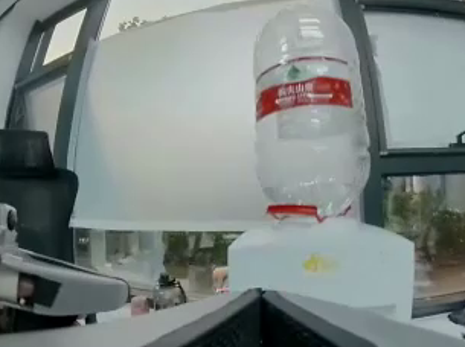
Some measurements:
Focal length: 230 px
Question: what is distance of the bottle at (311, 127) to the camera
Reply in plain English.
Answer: Looks like 385mm.

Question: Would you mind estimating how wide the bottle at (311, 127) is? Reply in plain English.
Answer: That'd be about 203mm.

